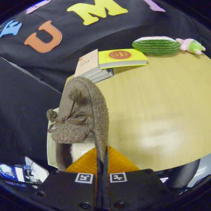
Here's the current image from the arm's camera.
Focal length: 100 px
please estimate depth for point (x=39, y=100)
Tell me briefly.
The estimated depth of point (x=39, y=100) from the camera is 849 millimeters.

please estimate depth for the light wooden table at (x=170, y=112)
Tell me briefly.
The estimated depth of the light wooden table at (x=170, y=112) from the camera is 305 millimeters.

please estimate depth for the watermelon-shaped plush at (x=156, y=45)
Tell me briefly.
The estimated depth of the watermelon-shaped plush at (x=156, y=45) from the camera is 374 millimeters.

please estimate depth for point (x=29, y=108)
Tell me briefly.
The estimated depth of point (x=29, y=108) from the camera is 752 millimeters.

